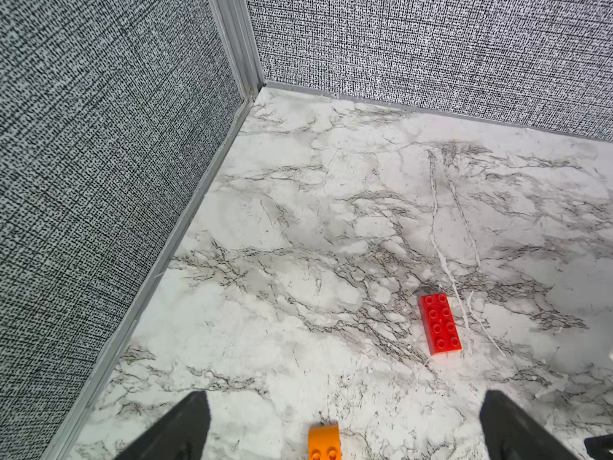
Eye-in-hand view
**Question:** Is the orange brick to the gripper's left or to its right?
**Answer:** left

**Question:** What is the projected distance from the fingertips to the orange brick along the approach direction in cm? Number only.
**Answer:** 9.2

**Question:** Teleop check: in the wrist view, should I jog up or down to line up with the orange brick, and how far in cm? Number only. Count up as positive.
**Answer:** -20.6

